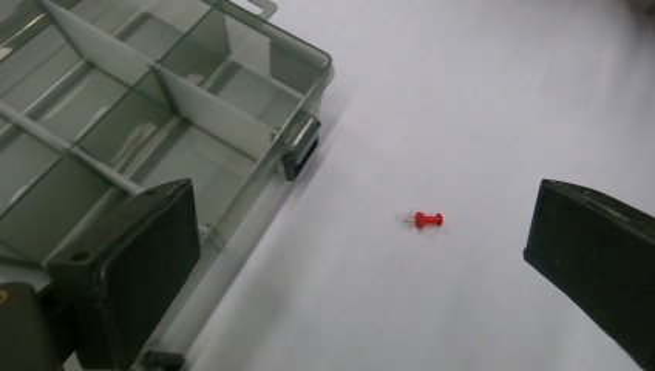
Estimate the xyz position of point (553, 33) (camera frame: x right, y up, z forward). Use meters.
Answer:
(0.169, 0.112, 0.245)

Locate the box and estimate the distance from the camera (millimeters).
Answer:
(305, 59), 165 millimeters

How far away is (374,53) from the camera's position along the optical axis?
21.6 cm

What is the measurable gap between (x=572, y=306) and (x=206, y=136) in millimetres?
215

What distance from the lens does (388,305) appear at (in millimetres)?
164

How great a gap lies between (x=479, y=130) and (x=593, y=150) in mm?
79

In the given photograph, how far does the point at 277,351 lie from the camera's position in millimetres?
150

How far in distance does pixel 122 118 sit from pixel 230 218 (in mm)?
65

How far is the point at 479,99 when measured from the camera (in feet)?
0.70

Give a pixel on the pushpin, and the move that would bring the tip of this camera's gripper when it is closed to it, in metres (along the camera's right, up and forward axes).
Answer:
(427,221), offset (0.043, -0.013, 0.066)

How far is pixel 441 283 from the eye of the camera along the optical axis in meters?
0.17

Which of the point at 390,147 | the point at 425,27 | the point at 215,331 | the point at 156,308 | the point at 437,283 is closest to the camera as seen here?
the point at 156,308

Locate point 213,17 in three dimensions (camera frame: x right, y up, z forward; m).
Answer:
(-0.055, 0.081, 0.162)

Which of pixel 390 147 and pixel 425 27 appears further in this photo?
pixel 425 27

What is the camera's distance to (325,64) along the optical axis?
0.16 m

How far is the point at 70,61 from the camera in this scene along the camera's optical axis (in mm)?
182

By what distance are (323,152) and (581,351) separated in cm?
16.8

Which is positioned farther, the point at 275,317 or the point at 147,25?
the point at 147,25

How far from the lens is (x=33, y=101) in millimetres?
173
